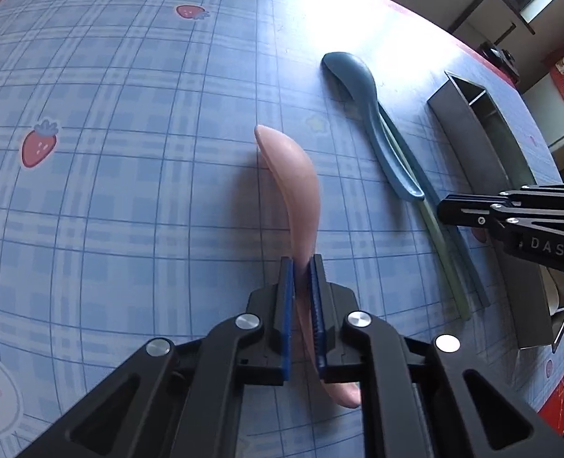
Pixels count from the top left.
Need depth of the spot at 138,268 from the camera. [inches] 4.6 in
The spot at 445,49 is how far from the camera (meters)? 0.347 m
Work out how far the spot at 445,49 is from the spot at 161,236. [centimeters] 49.3 cm
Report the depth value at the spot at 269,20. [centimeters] 20.4 cm
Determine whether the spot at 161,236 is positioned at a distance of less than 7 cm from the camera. No
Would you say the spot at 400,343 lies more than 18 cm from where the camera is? No
